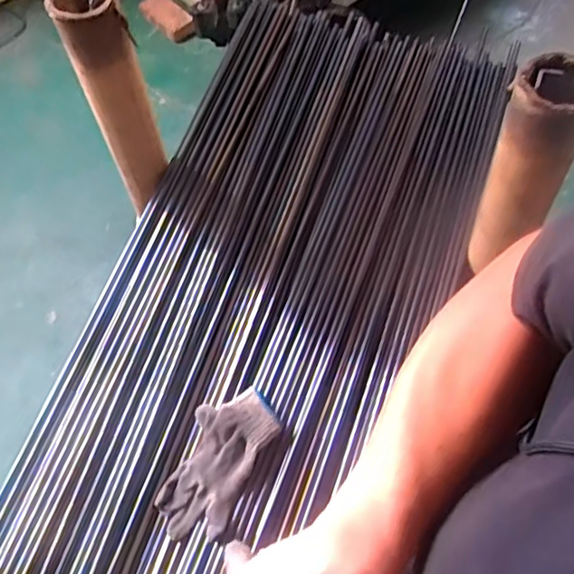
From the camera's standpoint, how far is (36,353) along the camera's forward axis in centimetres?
172.0

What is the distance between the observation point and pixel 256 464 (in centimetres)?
80.5

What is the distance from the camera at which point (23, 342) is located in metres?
1.743

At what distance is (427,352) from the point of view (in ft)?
1.422

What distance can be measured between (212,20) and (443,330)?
192.8 centimetres

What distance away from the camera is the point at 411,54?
111.3 centimetres

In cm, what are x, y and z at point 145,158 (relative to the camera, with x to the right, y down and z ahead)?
(-23.5, -21.3, 101.3)

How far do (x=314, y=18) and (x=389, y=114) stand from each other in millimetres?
241

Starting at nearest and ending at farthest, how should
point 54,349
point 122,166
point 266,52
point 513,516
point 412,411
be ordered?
1. point 513,516
2. point 412,411
3. point 122,166
4. point 266,52
5. point 54,349

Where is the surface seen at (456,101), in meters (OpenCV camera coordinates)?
(0.307, -0.335, 1.105)

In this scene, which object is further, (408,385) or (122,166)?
(122,166)

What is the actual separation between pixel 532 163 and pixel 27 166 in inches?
60.88

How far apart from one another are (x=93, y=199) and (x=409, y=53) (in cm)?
108.5

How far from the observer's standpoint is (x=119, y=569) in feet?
4.145

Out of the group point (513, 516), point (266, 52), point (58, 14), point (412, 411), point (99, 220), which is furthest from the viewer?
point (99, 220)

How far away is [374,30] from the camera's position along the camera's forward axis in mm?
1171

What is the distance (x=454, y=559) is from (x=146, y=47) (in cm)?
238.1

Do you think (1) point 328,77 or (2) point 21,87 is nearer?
(1) point 328,77

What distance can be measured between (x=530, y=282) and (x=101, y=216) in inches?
65.90

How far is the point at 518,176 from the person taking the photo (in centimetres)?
69.7

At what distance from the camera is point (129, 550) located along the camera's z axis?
1276 mm

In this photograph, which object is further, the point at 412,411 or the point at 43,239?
the point at 43,239

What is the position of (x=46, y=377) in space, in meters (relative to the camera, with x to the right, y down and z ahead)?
(-0.661, 0.250, 1.677)
